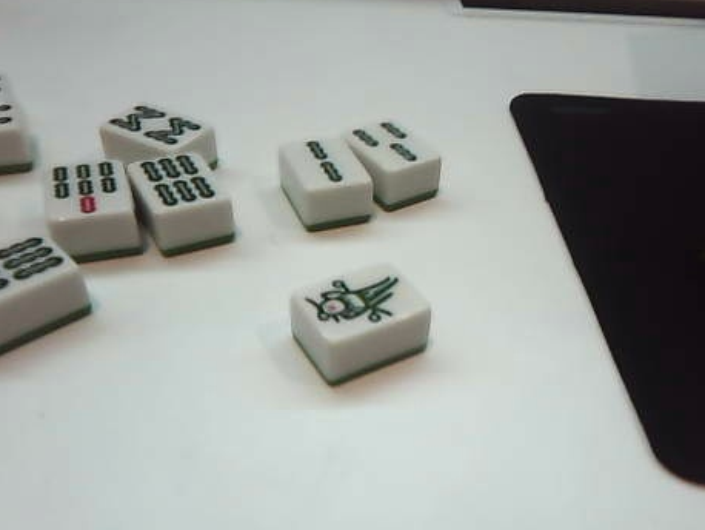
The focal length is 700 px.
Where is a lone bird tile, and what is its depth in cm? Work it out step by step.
Pixel: (360, 322)
Opposite edges: (298, 345), (421, 297)
Span in pixels = √((421 - 298)² + (345 - 297)²) = 132 px
Actual span ≈ 4.8 cm
Depth = focal length · actual span / span in pixels = 700 · 4.8 / 132 = 25.5 cm
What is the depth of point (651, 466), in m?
0.24
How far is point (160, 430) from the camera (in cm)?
23.1
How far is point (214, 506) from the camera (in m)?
0.21
